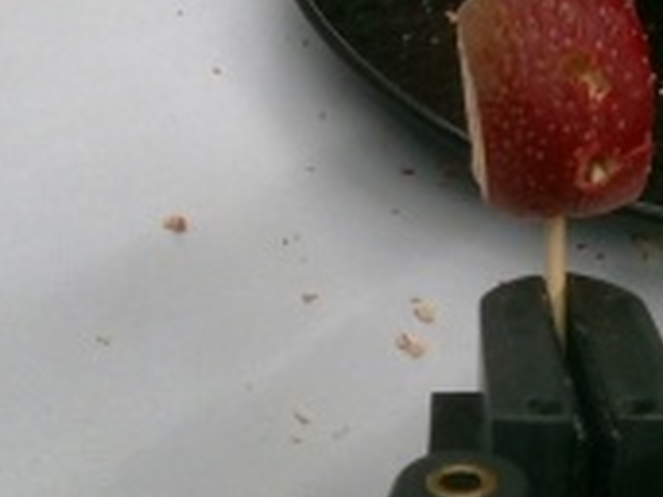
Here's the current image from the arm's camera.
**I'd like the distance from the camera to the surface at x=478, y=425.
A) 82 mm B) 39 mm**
A

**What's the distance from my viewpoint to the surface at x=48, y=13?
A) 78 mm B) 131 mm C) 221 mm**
C

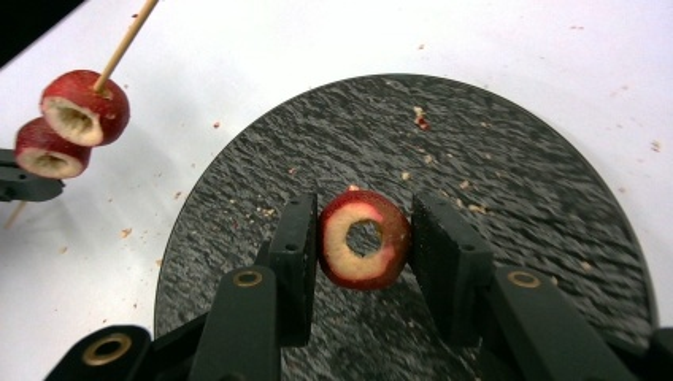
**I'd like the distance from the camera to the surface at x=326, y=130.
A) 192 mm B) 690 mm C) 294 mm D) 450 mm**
A

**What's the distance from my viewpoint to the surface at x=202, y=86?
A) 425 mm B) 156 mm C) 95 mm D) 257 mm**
D

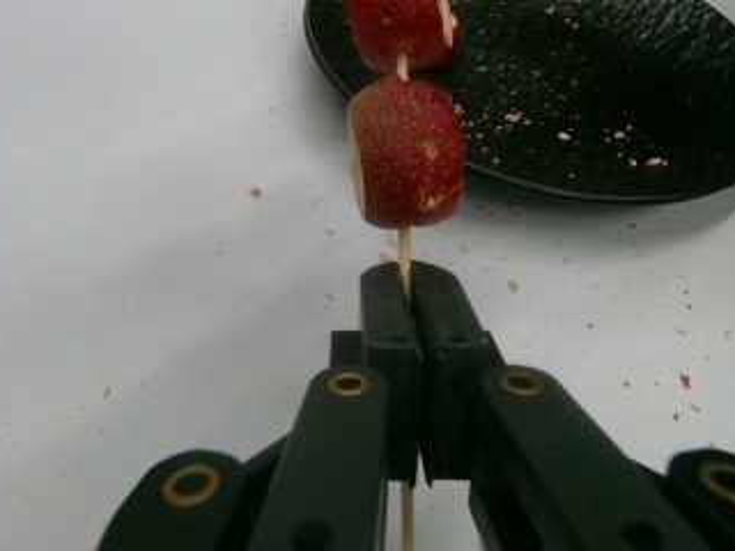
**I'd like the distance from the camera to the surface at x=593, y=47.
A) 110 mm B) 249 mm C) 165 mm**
B

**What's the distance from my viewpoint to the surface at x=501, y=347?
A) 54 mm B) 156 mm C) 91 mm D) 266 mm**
B

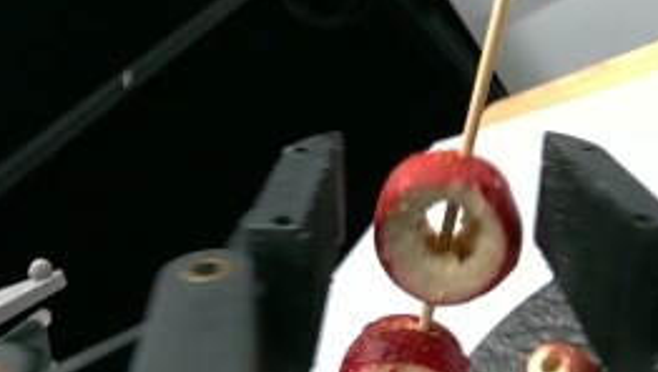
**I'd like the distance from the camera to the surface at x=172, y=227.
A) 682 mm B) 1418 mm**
B

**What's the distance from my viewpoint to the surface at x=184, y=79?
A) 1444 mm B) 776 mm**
A

